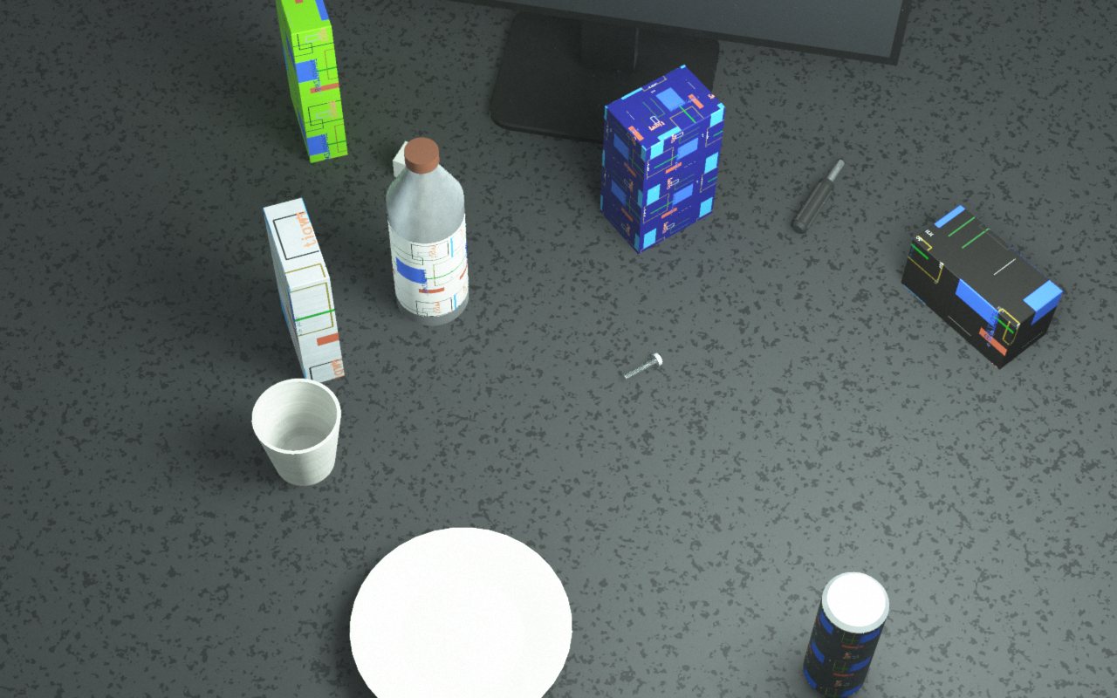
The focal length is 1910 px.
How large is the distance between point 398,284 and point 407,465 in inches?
6.86

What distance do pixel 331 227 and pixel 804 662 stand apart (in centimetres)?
63.2

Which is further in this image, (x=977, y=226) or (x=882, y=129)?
(x=882, y=129)

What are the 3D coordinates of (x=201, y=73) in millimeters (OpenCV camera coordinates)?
(-370, -285, 1976)

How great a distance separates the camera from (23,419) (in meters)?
1.741

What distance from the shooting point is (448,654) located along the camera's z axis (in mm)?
1612

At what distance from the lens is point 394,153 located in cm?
192.0

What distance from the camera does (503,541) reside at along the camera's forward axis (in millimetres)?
1652

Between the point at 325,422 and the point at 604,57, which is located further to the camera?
the point at 604,57

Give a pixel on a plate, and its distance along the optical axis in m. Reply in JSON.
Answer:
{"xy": [461, 619], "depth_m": 1.630}

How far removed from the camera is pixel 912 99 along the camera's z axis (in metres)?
1.967

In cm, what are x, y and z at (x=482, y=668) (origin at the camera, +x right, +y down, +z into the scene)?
(-6.4, 26.9, 160.5)

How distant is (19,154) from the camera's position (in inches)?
75.32

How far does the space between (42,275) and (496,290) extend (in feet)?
1.433

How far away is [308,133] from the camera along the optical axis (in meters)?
1.873

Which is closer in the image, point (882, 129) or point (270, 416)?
point (270, 416)

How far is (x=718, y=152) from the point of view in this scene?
70.92 inches

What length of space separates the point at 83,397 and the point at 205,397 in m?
0.112

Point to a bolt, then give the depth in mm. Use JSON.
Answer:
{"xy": [645, 366], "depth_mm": 1771}
